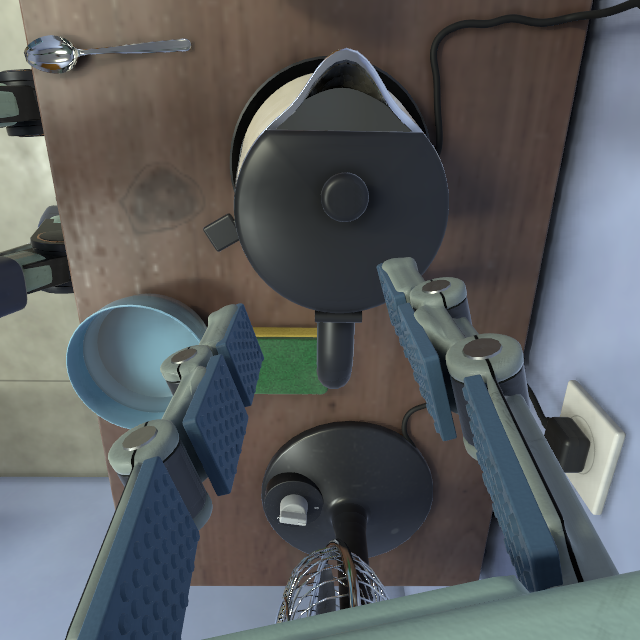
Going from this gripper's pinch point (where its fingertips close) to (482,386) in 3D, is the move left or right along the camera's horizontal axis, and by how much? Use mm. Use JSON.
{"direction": "right", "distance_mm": 32}

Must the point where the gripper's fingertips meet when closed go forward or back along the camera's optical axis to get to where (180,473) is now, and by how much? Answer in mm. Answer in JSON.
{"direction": "back", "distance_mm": 53}

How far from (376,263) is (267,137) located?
88 mm

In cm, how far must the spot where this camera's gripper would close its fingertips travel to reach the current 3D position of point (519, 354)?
7.7

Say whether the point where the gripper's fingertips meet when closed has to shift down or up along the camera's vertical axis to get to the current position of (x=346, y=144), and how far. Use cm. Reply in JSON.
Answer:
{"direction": "up", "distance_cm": 9.6}

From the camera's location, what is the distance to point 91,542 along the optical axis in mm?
1439

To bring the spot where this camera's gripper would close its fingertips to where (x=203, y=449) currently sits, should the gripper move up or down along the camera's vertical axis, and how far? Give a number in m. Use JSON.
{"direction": "down", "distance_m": 0.026}

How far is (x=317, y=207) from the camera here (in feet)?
0.89

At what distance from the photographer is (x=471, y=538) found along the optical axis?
0.67 meters

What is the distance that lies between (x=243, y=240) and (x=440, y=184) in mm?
111

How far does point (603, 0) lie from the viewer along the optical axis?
1.426 feet

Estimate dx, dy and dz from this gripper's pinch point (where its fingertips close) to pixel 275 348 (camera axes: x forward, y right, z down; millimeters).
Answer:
(347, -45, 23)

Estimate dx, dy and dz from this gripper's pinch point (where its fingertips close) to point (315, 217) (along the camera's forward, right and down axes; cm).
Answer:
(10.2, -0.2, -6.1)

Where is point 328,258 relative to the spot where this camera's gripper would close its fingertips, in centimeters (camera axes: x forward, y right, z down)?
(11.2, 0.5, -4.0)

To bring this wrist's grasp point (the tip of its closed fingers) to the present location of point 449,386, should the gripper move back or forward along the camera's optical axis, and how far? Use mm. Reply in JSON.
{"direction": "back", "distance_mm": 42}

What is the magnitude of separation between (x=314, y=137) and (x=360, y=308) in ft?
0.32

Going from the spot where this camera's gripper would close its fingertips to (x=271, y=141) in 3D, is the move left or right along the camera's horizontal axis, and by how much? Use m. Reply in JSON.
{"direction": "left", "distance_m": 0.024}

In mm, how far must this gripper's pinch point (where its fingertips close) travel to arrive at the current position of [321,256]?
119

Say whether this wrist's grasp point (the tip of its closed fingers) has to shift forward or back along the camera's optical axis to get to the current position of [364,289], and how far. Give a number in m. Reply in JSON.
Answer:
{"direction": "forward", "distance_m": 0.122}

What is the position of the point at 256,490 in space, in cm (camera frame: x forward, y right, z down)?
(63.2, -7.9, 21.1)
